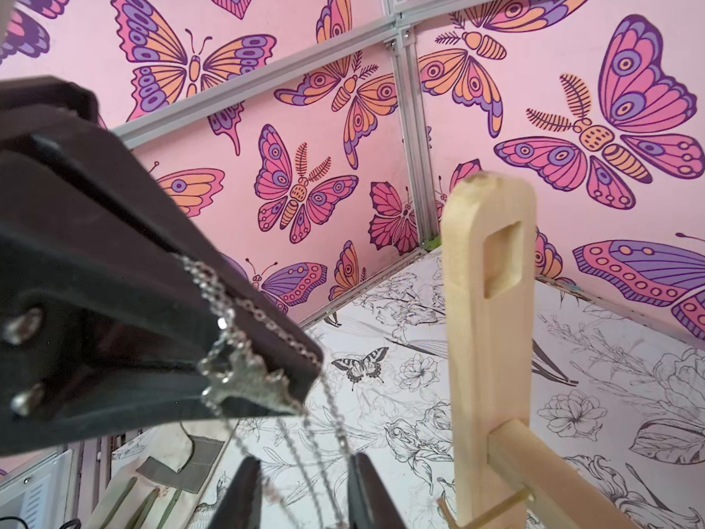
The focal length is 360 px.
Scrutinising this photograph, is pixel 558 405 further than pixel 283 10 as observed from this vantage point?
No

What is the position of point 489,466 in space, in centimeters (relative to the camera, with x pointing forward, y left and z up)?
(16.5, -5.8, -8.2)

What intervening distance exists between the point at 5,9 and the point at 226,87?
1.624ft

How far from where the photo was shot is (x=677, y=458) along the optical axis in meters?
0.390

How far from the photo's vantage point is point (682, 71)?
416mm

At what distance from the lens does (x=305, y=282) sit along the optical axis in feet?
2.401

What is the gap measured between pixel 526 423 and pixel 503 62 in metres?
0.530

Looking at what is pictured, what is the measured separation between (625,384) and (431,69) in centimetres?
52.1

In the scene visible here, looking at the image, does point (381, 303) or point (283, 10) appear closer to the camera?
point (283, 10)

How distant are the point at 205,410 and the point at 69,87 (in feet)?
0.282

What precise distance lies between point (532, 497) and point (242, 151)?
0.563 m

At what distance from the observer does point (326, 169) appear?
678 mm

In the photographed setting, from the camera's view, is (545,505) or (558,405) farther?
(558,405)

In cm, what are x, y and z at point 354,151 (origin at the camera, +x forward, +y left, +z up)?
(69.9, 0.0, 20.0)

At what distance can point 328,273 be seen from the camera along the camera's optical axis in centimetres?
75.6

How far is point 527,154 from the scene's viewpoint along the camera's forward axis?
23.22 inches

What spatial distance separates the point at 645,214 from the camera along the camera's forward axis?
499 mm

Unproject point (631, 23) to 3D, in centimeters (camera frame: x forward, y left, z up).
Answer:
(42.9, -28.9, 23.6)

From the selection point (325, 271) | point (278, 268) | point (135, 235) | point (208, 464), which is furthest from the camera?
point (325, 271)

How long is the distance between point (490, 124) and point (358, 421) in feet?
1.554

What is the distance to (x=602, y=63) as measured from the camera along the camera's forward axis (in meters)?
0.465

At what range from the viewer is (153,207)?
7.3 cm

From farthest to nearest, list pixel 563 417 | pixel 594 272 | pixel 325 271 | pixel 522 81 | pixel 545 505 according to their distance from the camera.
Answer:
pixel 325 271 > pixel 594 272 > pixel 522 81 > pixel 563 417 > pixel 545 505
